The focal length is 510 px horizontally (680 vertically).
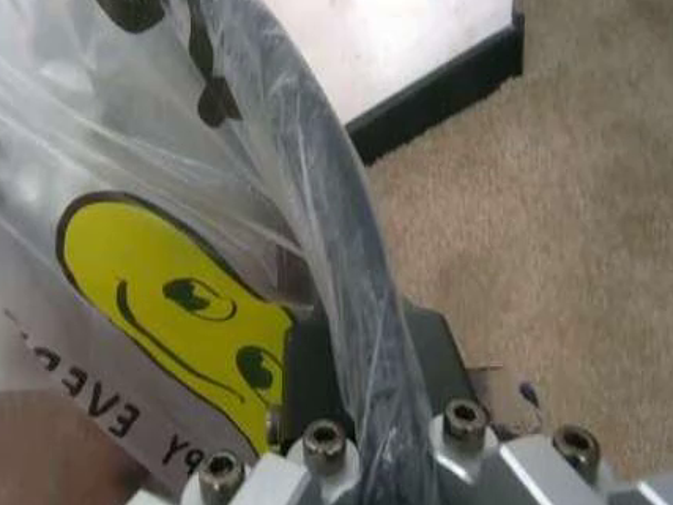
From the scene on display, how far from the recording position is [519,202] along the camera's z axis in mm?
523

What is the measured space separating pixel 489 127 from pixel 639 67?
6.25 inches

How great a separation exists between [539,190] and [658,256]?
11.1 cm

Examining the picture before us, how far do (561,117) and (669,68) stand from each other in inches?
4.39

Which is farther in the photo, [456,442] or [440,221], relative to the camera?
[440,221]

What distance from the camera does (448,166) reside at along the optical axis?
0.56 m

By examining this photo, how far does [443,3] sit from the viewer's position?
1.718 ft

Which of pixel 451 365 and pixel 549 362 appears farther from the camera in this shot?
pixel 549 362

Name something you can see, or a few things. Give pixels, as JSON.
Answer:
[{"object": "clear liner", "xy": [169, 310]}]

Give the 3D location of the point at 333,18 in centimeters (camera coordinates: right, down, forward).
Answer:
(-0.4, -16.1, 48.2)

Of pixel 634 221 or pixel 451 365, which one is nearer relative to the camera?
pixel 451 365

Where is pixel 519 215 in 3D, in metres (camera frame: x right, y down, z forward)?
(0.177, -0.026, 0.515)

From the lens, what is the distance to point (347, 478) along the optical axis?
8.6 centimetres

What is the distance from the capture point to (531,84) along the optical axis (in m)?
0.60

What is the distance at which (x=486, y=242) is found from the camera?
509mm

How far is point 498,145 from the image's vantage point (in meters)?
0.56

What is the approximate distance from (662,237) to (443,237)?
0.19 meters

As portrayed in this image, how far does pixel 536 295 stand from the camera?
470 mm
